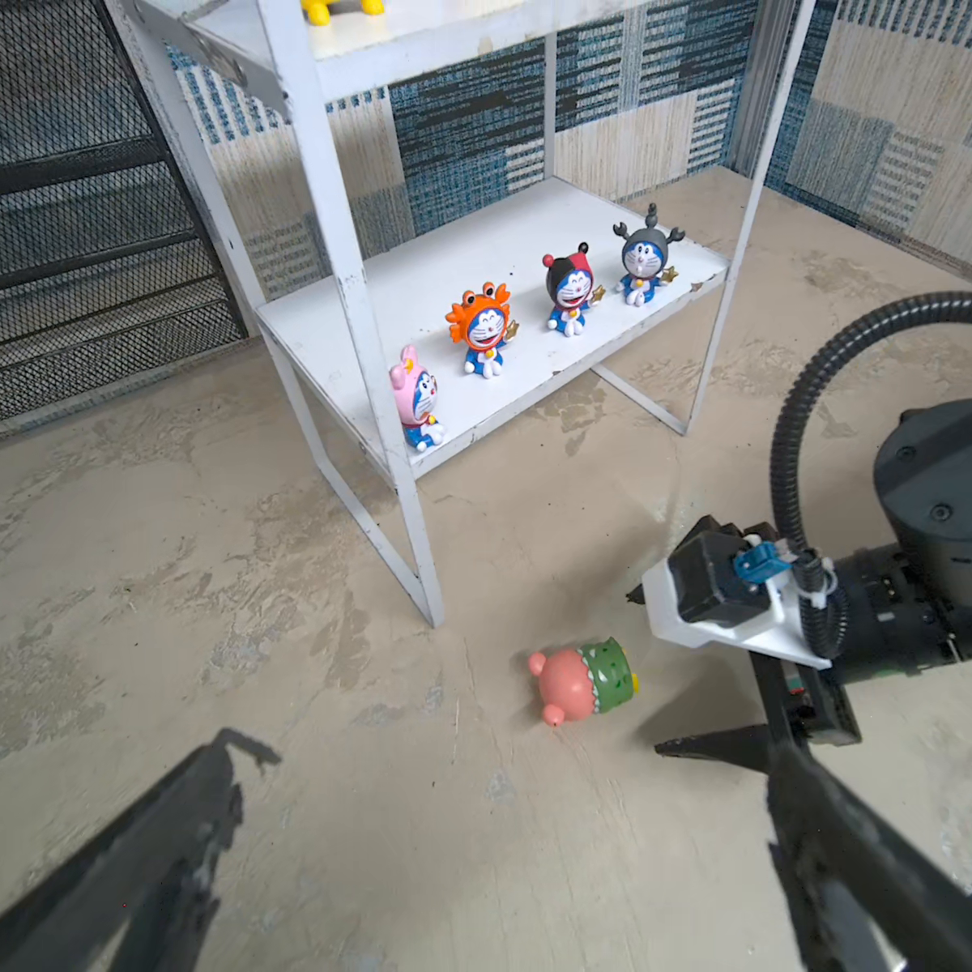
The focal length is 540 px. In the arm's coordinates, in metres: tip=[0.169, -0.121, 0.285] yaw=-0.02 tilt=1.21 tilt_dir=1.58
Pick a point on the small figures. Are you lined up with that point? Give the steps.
Small figures: at (483, 329)
Where the gripper would land if lowered vertically: (528, 937)
Offset right in the picture ~ -0.013 m
Offset up in the picture ~ 0.237 m
Picture right, in the arm's axes = (cos(yaw), sin(yaw)) = (cos(-0.02), sin(-0.02)) = (1.000, -0.020)
Picture up, in the arm's axes = (-sin(yaw), cos(yaw)) = (0.020, 1.000)
Move = offset right * picture right + offset up * picture up = -0.013 * (1.000, -0.020) + 0.237 * (0.020, 1.000) = (-0.008, 0.237) m
Goal = tip + move = (0.169, -0.121) + (-0.008, 0.237) = (0.161, 0.116) m
Distance to move = sqrt((-0.008)**2 + 0.237**2) = 0.237 m
Lined up (within 0.02 m)? 0.237 >= 0.02, so no
